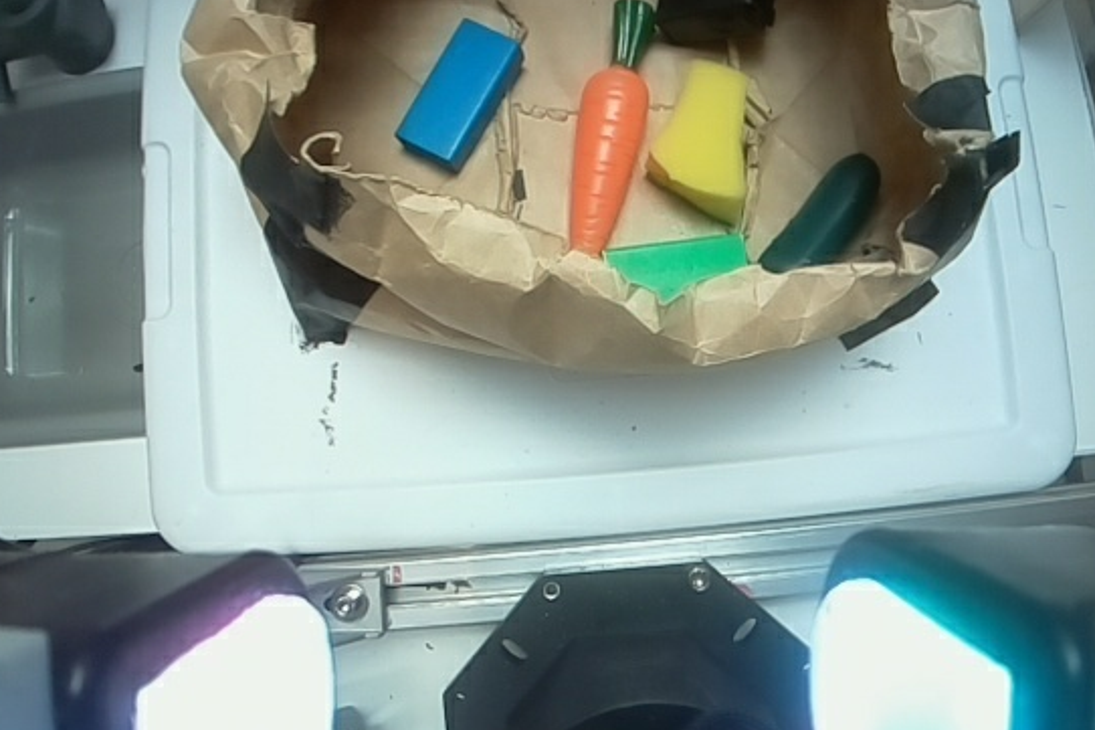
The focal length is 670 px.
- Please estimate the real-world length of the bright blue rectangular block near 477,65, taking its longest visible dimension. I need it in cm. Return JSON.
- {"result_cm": 6.2}
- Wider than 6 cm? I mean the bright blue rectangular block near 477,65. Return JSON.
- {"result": false}
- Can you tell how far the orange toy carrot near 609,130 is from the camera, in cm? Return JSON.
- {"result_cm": 28.0}
